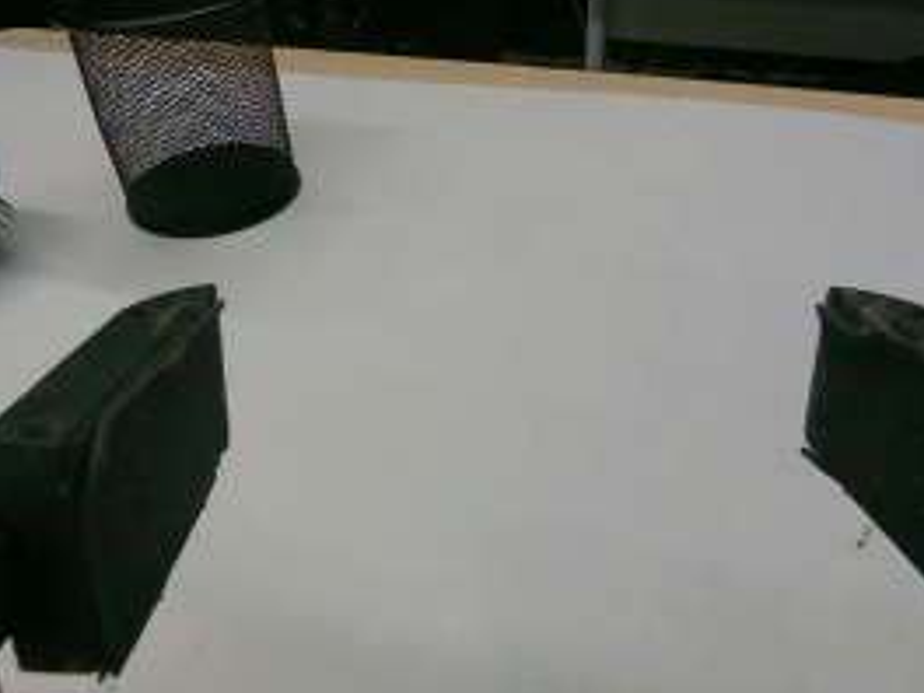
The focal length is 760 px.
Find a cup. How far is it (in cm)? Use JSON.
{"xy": [166, 26], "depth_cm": 28.6}
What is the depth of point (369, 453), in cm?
23.6
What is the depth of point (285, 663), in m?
0.18
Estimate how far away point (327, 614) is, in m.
0.19
